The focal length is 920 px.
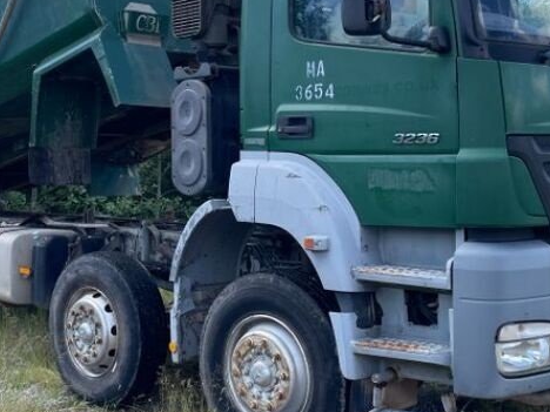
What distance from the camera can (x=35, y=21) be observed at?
6244 mm

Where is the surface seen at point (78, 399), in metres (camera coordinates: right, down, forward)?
(-1.30, 1.27, 6.07)

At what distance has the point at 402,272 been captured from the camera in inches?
163

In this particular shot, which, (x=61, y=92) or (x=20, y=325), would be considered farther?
(x=20, y=325)

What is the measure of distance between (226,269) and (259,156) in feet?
2.89

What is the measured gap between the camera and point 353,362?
4.25m

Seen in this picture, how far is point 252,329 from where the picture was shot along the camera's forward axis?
478 centimetres

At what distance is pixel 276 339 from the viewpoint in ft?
15.2

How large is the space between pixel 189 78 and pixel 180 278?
1.16 metres

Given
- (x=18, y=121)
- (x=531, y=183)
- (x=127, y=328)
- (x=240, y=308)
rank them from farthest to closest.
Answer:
(x=18, y=121) > (x=127, y=328) > (x=240, y=308) > (x=531, y=183)

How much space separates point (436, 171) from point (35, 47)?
3.37m

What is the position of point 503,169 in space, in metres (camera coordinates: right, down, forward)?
(0.96, -0.16, 3.90)

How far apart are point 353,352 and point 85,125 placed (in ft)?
10.5

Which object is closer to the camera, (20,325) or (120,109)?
(120,109)

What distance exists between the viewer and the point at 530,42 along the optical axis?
4.11 metres

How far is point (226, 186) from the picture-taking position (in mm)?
5182

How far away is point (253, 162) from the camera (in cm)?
485

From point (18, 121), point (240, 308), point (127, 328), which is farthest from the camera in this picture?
point (18, 121)

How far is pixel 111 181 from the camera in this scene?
7561 millimetres

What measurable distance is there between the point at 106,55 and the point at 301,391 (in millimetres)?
2451

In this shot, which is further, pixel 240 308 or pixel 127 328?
pixel 127 328

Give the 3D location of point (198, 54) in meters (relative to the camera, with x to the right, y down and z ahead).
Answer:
(-0.46, -0.90, 5.42)

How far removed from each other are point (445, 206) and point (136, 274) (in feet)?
8.15
